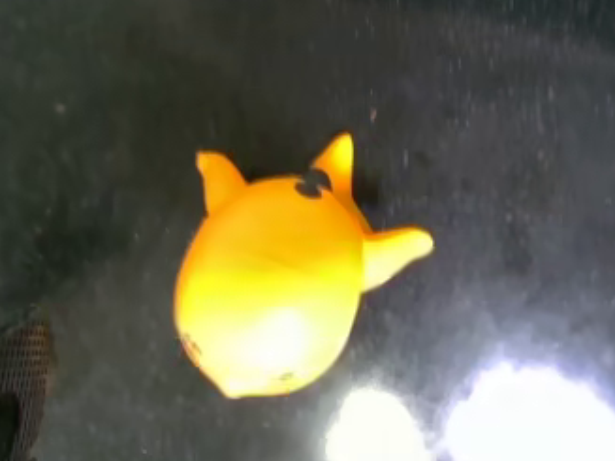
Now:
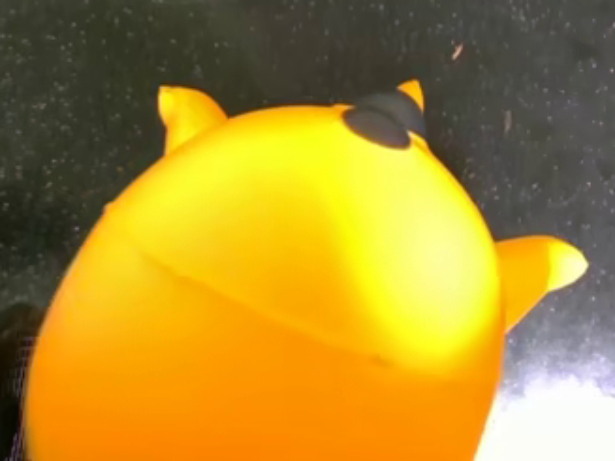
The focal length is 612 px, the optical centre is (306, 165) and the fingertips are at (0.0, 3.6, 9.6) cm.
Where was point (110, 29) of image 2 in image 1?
[152, 102]
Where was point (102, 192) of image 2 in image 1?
[151, 211]
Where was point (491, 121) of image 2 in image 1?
[396, 157]
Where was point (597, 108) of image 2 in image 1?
[459, 147]
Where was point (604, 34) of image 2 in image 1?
[463, 103]
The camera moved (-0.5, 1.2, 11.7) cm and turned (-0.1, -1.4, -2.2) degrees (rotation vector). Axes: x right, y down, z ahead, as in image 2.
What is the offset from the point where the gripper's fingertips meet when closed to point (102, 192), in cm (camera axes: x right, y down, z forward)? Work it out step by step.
Match in image 1: (151, 211)
Lens distortion: small
Without the rotation = (151, 211) rotated by (0.1, 1.4, 2.2) degrees = (165, 204)
Shift in x = 165 - 102 = 63 px
Pixels from centre = 165 - 306 = -141 px
Depth = (focal length * move right - pixels from centre * move ahead) / shift = (612 * (-0.5) - (-141) * 11.7) / 63 = (-306 - (-1649.7)) / 63 = 1343.7 / 63 = 21.3 cm
Right of the camera = (x - centre x) * depth / focal length = (102 - 306) * 21.3 / 612 = -7.1 cm
Down from the camera = (y - centre y) * depth / focal length = (192 - 165) * 21.3 / 612 = 0.9 cm
Offset = (right, down, depth) - fingertips = (-7.1, 0.9, 21.3) - (0.0, 3.6, 9.6) = (-7.1, -2.7, 11.7) cm
Between the fingers? no
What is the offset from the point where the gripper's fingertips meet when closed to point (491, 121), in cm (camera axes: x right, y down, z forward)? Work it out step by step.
Match in image 1: (396, 157)
Lens distortion: small
Without the rotation = (396, 157) rotated by (0.1, 1.4, 2.2) degrees = (412, 160)
Shift in x = 412 - 491 = -79 px
Pixels from centre = 412 - 306 = 106 px
Depth = (focal length * move right - pixels from centre * move ahead) / shift = (612 * (-0.5) - 106 * 11.7) / (-79) = (-306 - 1240.2) / (-79) = -1546.2 / (-79) = 19.6 cm
Right of the camera = (x - centre x) * depth / focal length = (491 - 306) * 19.6 / 612 = 5.9 cm
Down from the camera = (y - centre y) * depth / focal length = (121 - 165) * 19.6 / 612 = -1.4 cm
Offset = (right, down, depth) - fingertips = (5.9, -1.4, 19.6) - (0.0, 3.6, 9.6) = (5.9, -5.0, 10.0) cm
Between the fingers? no
